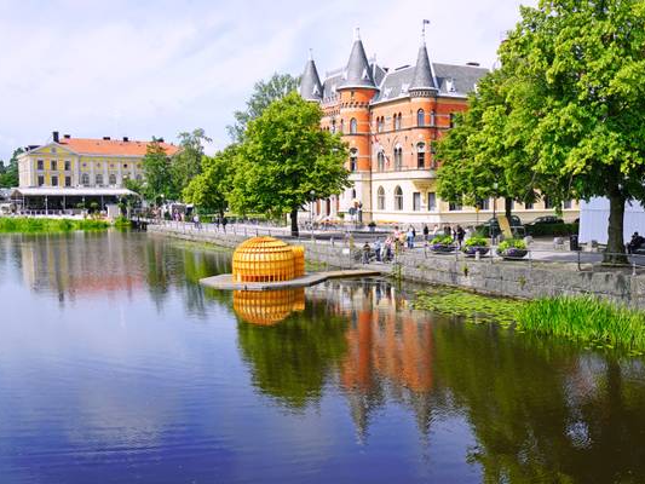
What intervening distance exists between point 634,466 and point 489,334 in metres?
8.89

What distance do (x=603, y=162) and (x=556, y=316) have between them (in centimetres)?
565

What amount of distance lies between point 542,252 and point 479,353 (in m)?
16.7

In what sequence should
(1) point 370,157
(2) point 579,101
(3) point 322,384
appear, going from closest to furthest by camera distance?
(3) point 322,384 < (2) point 579,101 < (1) point 370,157

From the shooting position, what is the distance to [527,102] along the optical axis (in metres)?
22.7

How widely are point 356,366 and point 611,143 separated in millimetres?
10805

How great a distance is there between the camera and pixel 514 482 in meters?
9.94

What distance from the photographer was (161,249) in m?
49.2

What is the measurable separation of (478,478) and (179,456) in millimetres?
4834

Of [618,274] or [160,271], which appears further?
[160,271]

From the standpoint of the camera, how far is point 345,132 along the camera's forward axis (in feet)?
215

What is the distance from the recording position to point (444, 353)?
17.1 meters

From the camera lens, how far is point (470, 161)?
129ft

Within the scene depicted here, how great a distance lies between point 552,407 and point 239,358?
7.79 m

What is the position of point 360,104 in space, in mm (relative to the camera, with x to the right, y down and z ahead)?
(3733, -13689, 64979)

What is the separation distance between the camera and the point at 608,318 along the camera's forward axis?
59.7 feet

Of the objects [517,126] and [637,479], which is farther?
[517,126]

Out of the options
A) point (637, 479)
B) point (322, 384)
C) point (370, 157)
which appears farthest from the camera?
point (370, 157)

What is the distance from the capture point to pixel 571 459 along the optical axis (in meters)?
10.7

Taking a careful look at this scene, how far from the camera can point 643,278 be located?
2028 cm

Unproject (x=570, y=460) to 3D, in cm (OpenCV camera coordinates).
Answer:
(402, 354, 1060)

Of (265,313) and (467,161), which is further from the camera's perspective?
(467,161)

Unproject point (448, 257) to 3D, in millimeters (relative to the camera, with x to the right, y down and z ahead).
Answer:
(5791, 696, 30061)
